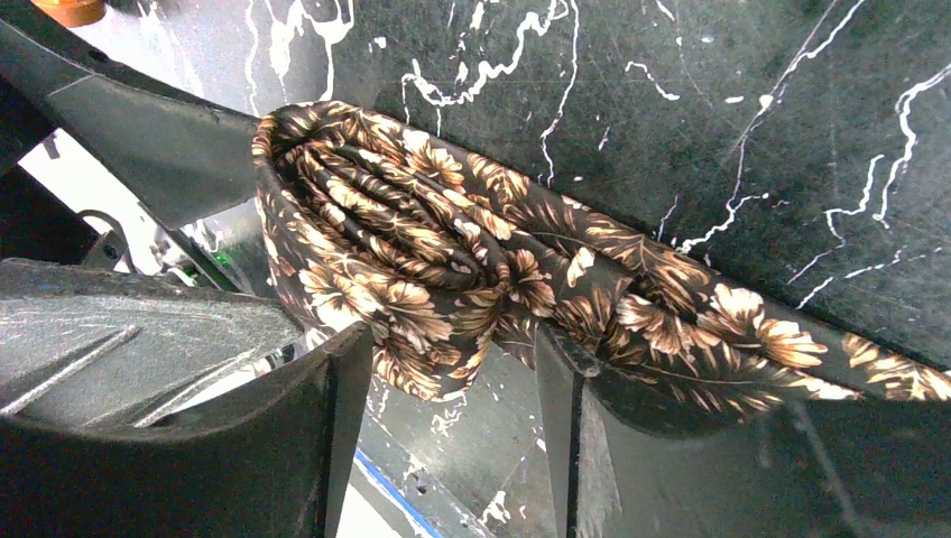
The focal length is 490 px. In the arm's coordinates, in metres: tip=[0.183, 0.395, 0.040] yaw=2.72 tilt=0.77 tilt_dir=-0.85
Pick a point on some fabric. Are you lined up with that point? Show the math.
Fabric: at (424, 246)
Going straight down, the gripper lands at: (450, 331)
Offset right in the image ≈ -0.007 m
Offset up in the image ≈ 0.029 m
Image right, in the arm's axes = (cos(yaw), sin(yaw)) = (cos(2.72), sin(2.72)) = (-0.912, 0.409)
Image up, in the arm's axes = (-sin(yaw), cos(yaw)) = (-0.409, -0.912)
Move = offset right × image right + offset up × image up = -0.007 × (-0.912, 0.409) + 0.029 × (-0.409, -0.912) = (-0.005, -0.029) m
Goal = tip + move = (0.183, 0.395) + (-0.005, -0.029) = (0.178, 0.366) m
Distance to move = √((-0.005)² + (-0.029)²) = 0.029 m
Lined up (within 0.02 m)? 0.029 ≥ 0.02, so no
